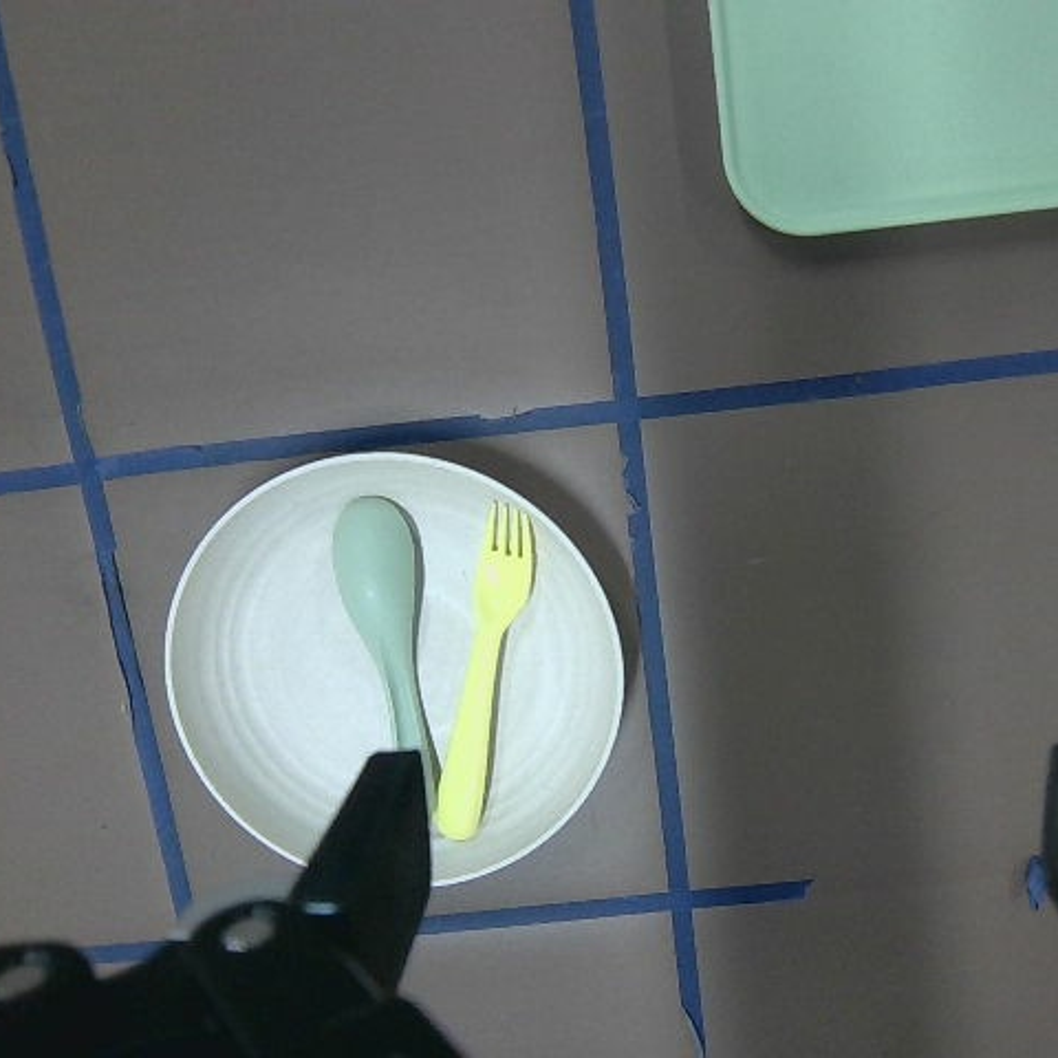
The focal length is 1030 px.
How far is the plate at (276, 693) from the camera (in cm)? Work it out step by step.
Actual size ~ 19.5 cm
Edge pixels: (169, 630), (620, 699)
Size in the image = sqrt((620 - 169)**2 + (699 - 630)**2) = 456 px
Distance from the camera = focal length * actual size / size in the image = 1030 * 19.5 / 456 = 44.0 cm
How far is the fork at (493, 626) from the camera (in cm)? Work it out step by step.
Actual size ~ 15.4 cm
Edge pixels: (447, 837), (519, 510)
Size in the image = sqrt((519 - 447)**2 + (837 - 510)**2) = 335 px
Distance from the camera = focal length * actual size / size in the image = 1030 * 15.4 / 335 = 47.3 cm
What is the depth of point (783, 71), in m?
0.410
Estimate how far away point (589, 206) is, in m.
0.423
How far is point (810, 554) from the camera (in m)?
0.456
